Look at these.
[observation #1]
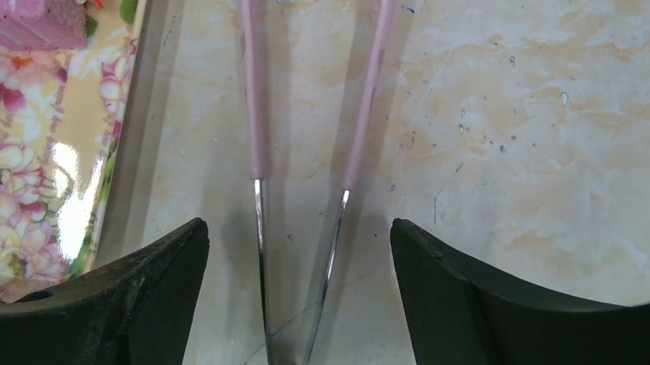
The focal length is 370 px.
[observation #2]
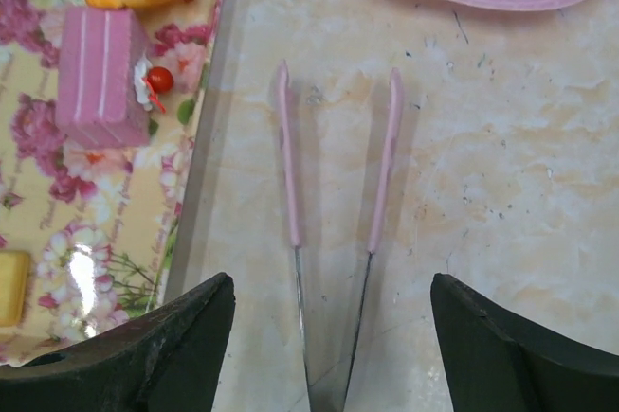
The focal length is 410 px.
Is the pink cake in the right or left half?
left

